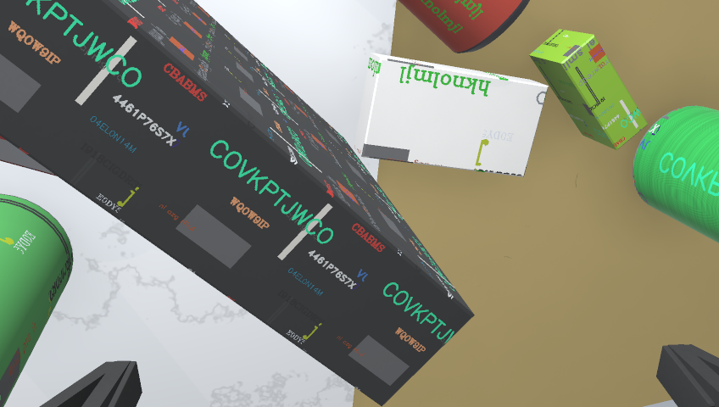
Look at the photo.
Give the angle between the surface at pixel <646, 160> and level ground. ~90 deg
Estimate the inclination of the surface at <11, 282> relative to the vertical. ~0 deg
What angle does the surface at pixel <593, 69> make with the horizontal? ~0 deg
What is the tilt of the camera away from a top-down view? ~23 deg
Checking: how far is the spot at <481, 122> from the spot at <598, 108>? ~0.06 metres
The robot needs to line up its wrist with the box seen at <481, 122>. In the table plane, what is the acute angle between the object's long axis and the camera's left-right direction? ~10 deg
